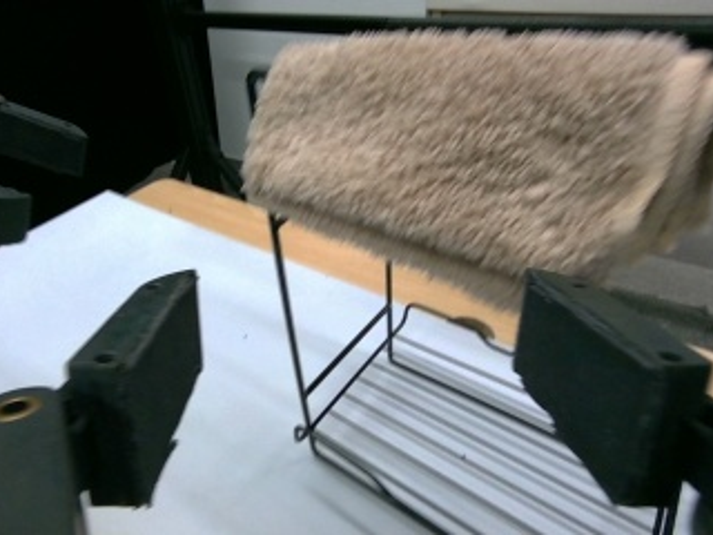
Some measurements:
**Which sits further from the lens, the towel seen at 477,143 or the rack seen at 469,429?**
The rack

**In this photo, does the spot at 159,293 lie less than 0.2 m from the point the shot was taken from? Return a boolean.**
True

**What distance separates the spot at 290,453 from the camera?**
~0.344 m

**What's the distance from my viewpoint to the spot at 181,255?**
~0.547 m

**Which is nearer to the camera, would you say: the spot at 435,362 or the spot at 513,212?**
The spot at 513,212

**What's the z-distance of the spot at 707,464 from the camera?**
~0.067 m

